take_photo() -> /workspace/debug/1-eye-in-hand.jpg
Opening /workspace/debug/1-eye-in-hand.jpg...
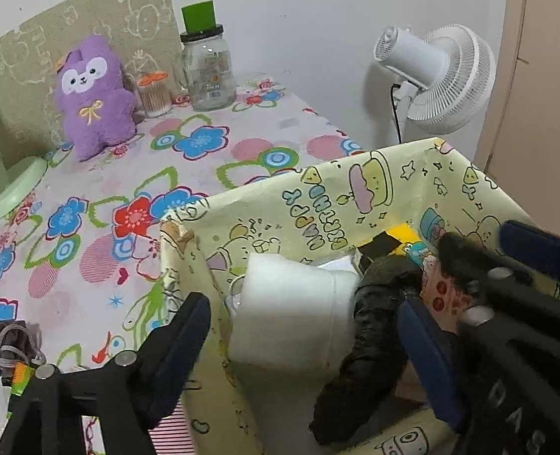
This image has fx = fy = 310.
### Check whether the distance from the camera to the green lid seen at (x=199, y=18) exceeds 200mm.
Yep

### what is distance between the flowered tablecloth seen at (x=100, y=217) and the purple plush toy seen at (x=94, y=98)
~228mm

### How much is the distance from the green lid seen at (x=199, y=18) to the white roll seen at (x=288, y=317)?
~452mm

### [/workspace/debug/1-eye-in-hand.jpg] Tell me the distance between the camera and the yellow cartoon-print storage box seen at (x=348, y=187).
~190mm

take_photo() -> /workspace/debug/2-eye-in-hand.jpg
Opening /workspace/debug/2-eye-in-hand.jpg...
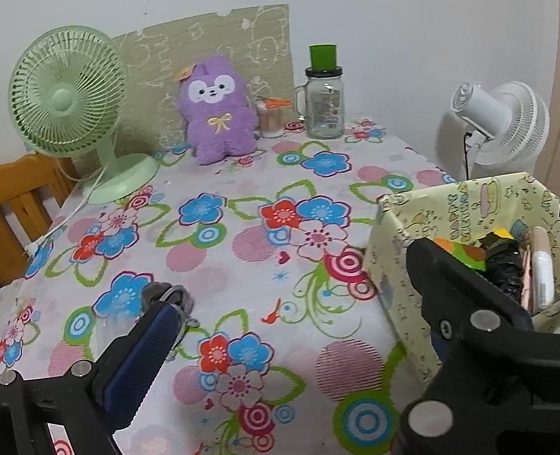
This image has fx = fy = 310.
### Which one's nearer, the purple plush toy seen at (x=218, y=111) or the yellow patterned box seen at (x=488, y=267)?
The yellow patterned box

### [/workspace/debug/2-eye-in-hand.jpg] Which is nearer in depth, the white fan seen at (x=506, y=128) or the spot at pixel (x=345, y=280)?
The spot at pixel (x=345, y=280)

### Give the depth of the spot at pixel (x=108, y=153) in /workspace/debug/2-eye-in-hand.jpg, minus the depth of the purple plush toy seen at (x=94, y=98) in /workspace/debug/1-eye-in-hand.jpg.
113mm

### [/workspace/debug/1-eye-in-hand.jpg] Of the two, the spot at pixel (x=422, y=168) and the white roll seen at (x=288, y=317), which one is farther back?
The spot at pixel (x=422, y=168)

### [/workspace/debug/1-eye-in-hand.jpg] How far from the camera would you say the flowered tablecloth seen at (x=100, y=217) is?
~329mm

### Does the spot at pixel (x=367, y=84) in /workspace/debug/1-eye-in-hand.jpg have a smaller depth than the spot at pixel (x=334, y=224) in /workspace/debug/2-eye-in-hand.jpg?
Nope

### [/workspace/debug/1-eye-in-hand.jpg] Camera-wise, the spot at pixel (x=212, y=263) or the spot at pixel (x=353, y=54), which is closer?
The spot at pixel (x=212, y=263)

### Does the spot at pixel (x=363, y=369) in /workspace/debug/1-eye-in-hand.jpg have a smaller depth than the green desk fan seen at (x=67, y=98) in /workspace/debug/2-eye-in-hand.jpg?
Yep

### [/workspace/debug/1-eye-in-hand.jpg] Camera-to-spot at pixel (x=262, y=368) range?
~157mm

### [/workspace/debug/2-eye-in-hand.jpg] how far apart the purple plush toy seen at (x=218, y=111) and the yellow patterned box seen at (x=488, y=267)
~498mm

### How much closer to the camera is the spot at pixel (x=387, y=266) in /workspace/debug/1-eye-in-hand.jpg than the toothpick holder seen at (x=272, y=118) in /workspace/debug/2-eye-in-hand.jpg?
447mm

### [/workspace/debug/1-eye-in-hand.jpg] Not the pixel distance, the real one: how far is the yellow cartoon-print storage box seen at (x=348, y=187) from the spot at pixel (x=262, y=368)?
~121mm

